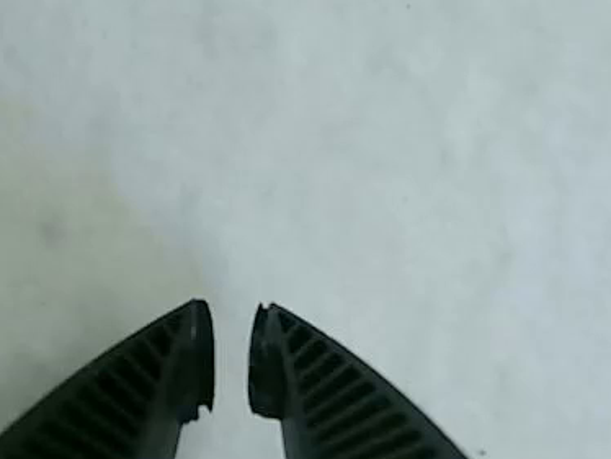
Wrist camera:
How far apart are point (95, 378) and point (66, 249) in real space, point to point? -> 5.3 cm
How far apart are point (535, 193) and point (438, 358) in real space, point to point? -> 4.6 cm
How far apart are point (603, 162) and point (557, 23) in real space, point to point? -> 3.6 cm
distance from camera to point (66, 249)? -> 15.0 cm
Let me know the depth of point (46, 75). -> 15.2 cm
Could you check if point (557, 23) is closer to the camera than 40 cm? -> yes
